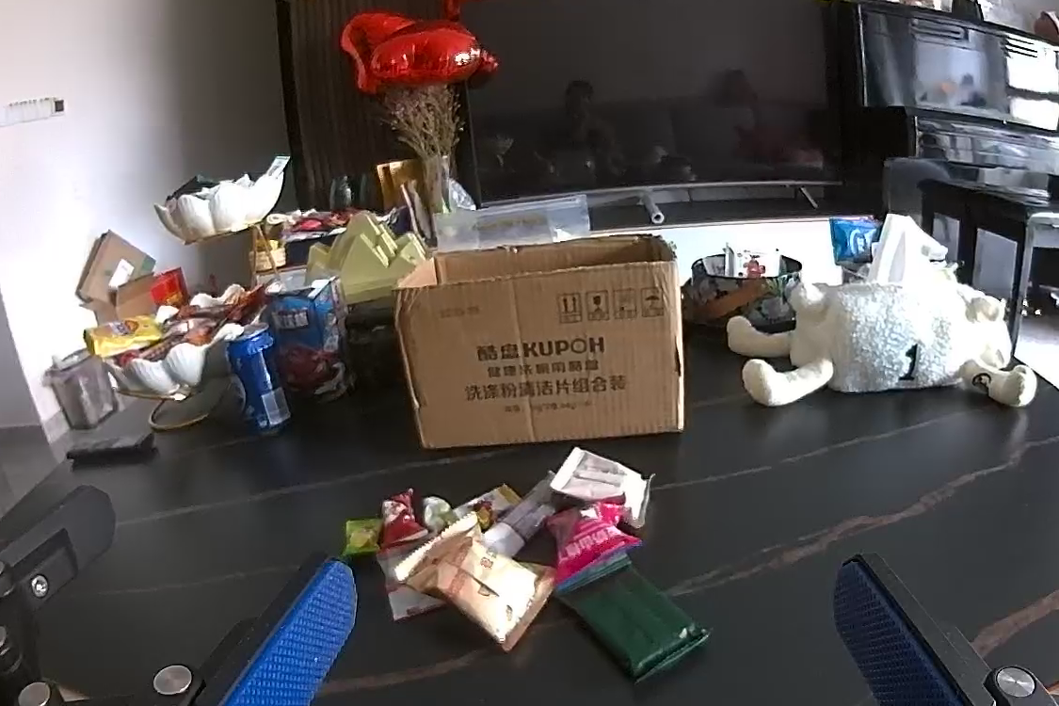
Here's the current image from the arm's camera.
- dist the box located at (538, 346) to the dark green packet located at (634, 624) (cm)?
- ~23.7 cm
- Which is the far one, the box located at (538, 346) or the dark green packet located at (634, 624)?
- The box is the more distant one.
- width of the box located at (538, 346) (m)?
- I'd put it at 0.230 m.
